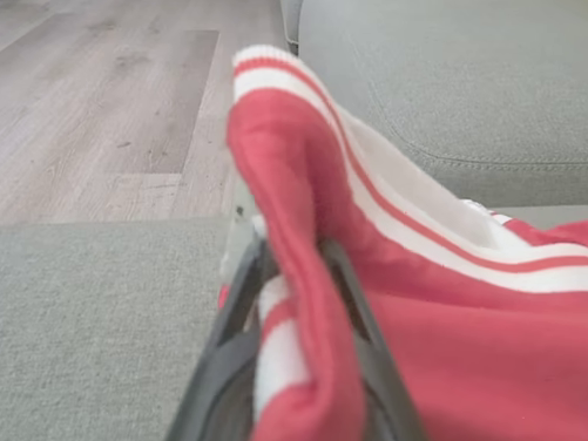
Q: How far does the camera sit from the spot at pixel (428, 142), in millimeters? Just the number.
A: 528
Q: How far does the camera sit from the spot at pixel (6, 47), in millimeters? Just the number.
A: 1939
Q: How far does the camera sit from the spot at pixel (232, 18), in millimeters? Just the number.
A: 2334
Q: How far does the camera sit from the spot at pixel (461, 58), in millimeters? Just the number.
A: 658
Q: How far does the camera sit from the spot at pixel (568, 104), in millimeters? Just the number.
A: 551
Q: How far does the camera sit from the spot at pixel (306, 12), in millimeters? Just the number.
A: 1285
